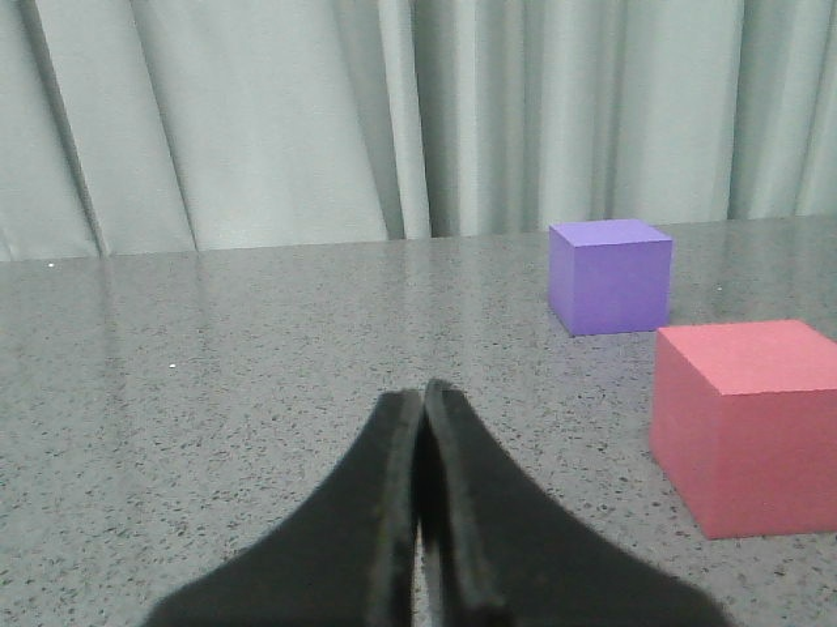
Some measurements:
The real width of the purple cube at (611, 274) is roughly 3.2 in.
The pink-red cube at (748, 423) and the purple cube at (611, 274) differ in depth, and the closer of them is the pink-red cube.
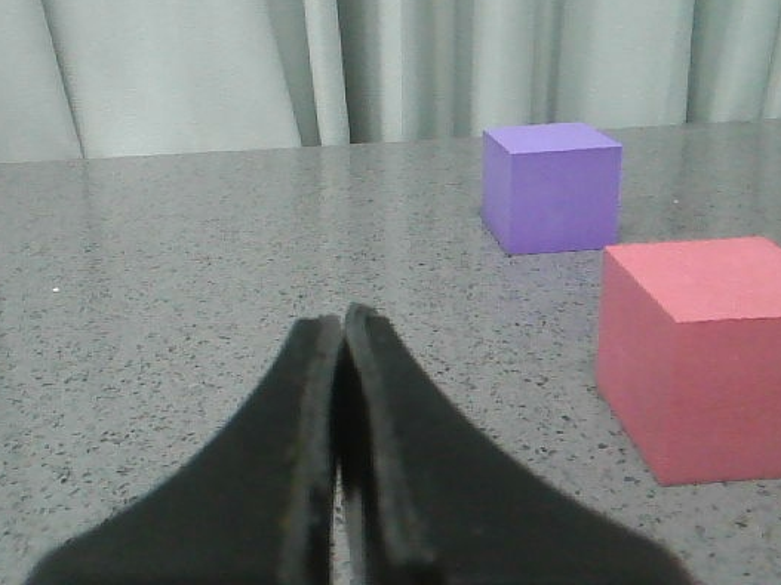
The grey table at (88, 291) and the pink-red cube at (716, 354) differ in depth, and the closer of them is the pink-red cube.
